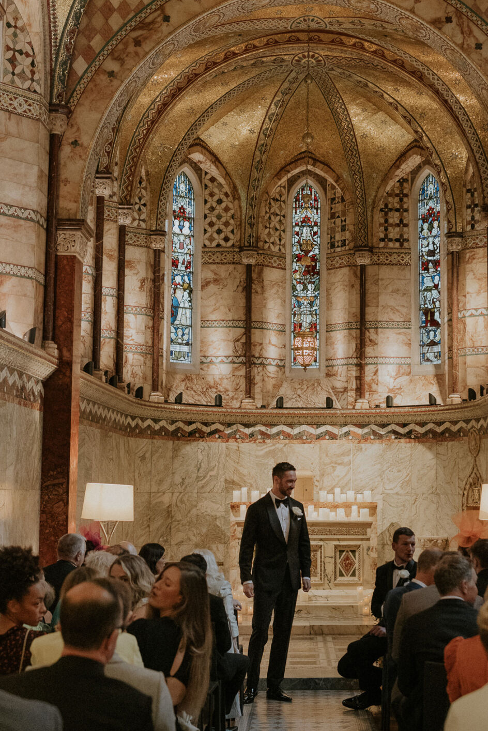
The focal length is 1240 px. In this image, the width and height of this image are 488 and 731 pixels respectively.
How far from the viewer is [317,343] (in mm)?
23354

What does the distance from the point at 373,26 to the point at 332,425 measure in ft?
22.4

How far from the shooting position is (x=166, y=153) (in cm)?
2172

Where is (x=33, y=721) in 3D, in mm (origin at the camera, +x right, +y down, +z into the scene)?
(-469, 797, 2834)

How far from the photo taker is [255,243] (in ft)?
75.4

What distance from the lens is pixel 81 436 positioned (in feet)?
51.5

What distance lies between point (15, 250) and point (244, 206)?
9696 mm

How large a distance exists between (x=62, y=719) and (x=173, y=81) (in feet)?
53.3

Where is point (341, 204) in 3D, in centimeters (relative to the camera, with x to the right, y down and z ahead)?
(186, -307, 2344)

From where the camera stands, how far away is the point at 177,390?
73.7 ft

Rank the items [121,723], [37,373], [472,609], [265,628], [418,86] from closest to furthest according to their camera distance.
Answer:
[121,723], [472,609], [265,628], [37,373], [418,86]

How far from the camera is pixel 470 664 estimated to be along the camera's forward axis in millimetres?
4899

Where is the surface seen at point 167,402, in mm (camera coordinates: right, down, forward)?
(-1254, 609, 20551)

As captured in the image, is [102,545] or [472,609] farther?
[102,545]

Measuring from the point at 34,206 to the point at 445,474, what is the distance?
9221mm

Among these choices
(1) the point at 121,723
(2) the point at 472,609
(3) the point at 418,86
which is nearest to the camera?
(1) the point at 121,723

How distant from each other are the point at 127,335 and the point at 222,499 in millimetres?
3188

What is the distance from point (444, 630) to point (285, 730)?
3122 millimetres

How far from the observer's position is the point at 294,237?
77.8 feet

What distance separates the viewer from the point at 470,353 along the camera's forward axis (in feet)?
66.8

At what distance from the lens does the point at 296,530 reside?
10072 millimetres

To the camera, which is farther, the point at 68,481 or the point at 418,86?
the point at 418,86
